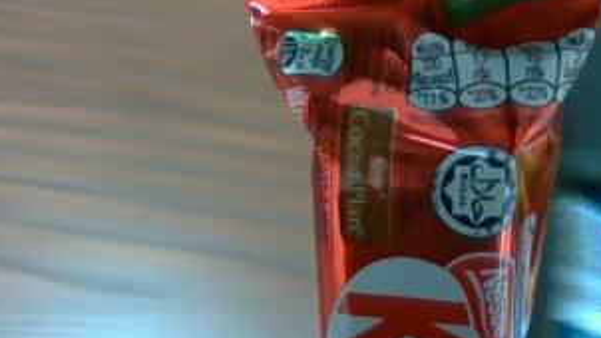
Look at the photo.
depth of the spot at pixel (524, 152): 64 millimetres
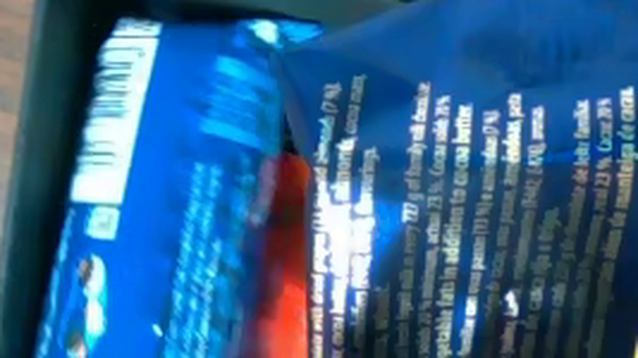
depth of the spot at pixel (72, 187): 165 millimetres
